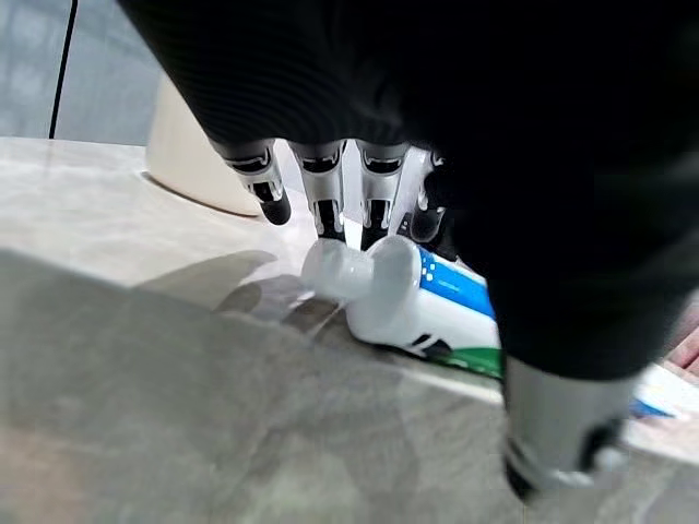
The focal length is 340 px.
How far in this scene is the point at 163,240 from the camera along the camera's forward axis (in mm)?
118

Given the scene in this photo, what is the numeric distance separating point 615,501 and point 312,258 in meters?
0.209

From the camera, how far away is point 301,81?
0.229 feet

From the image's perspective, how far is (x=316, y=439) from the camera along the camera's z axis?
0.115 meters

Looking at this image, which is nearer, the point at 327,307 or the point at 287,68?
the point at 287,68

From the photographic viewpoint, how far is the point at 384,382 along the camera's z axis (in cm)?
11.8

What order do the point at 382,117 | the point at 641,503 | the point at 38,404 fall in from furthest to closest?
the point at 641,503 > the point at 38,404 > the point at 382,117

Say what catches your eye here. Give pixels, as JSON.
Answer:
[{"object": "paste", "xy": [411, 301]}]

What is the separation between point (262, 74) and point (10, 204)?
84mm

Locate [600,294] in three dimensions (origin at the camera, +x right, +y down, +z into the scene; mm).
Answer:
(39, 2, 54)

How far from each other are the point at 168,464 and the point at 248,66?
12.0 cm

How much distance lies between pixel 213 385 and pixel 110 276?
4.2 centimetres

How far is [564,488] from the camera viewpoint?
91mm

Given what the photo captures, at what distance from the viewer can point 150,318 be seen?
8.8cm

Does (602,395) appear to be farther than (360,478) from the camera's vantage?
No

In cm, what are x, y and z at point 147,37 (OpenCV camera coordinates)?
(-4.5, -5.3, 7.3)

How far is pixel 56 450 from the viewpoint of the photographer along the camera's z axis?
0.341 ft

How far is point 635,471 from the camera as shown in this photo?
0.175 m
